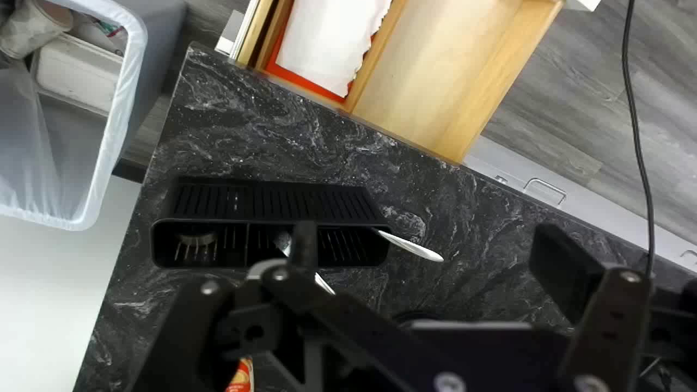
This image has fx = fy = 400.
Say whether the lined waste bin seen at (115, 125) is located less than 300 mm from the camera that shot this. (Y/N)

N

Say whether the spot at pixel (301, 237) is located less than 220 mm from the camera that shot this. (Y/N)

Y

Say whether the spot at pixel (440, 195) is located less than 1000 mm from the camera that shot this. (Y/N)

Y

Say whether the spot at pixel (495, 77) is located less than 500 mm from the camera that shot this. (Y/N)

N

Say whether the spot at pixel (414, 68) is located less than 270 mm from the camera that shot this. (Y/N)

N

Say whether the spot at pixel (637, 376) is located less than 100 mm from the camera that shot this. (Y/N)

Y

